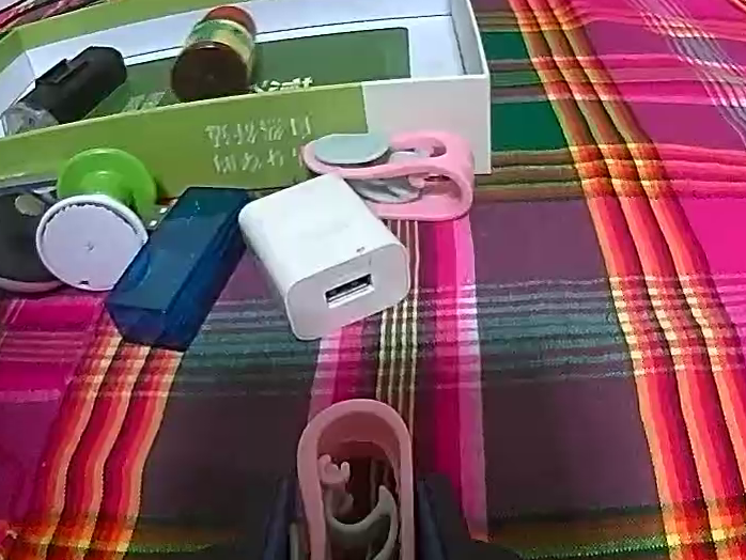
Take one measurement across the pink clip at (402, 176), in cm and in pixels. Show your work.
Real size ≈ 3.9 cm
Opposite edges: (336, 176), (473, 176)
Apparent size = 473 − 336 = 137 px
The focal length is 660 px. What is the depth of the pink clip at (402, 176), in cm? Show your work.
Distance from the camera = focal length × real size ÷ apparent size = 660 × 3.9 ÷ 137 = 18.8 cm
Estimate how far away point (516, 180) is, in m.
0.198
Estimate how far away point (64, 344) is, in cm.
17.6
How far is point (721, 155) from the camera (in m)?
0.196
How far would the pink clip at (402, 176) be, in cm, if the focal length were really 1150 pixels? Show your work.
Distance from the camera = focal length × real size ÷ apparent size = 1150 × 3.9 ÷ 137 = 32.7 cm
